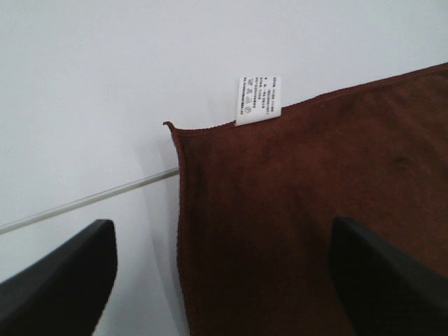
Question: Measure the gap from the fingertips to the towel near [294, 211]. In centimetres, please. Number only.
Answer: 7.8

